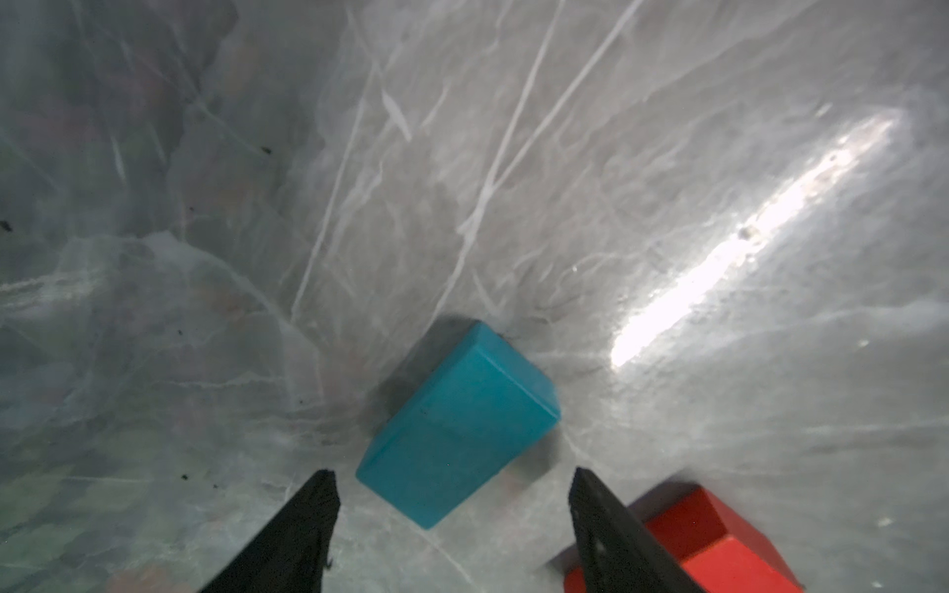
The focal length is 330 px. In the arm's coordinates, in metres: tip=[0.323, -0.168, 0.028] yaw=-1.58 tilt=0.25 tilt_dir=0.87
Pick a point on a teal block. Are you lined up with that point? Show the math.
Teal block: pixel (456, 426)
Where the gripper would land: (464, 479)
Gap right in the picture ≈ -0.002 m
Gap up in the picture ≈ 0.018 m
Picture right, in the arm's axes = (cos(yaw), sin(yaw)) = (cos(-1.58), sin(-1.58)) = (-0.009, -1.000)
Picture up, in the arm's axes = (-sin(yaw), cos(yaw)) = (1.000, -0.009)
Move = gap right × picture right + gap up × picture up = -0.002 × (-0.009, -1.000) + 0.018 × (1.000, -0.009) = (0.018, 0.002) m
New position = tip + move = (0.323, -0.168) + (0.018, 0.002) = (0.341, -0.166) m
Length of the move = √(0.018² + 0.002²) = 0.018 m
Lined up (within 0.02 m)? 0.018 < 0.02, so yes
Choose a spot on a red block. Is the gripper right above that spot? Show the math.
Red block: pixel (718, 544)
Where the gripper would land: (464, 479)
Gap right in the picture ≈ 0.069 m
Gap up in the picture ≈ -0.009 m
Picture right, in the arm's axes = (cos(yaw), sin(yaw)) = (cos(-1.58), sin(-1.58)) = (-0.009, -1.000)
Picture up, in the arm's axes = (-sin(yaw), cos(yaw)) = (1.000, -0.009)
Move = gap right × picture right + gap up × picture up = 0.069 × (-0.009, -1.000) + (-0.009) × (1.000, -0.009) = (-0.010, -0.069) m
New position = tip + move = (0.323, -0.168) + (-0.010, -0.069) = (0.313, -0.237) m
Length of the move = √((-0.010)² + (-0.069)²) = 0.070 m
Lined up (within 0.02 m)? 0.070 ≥ 0.02, so no
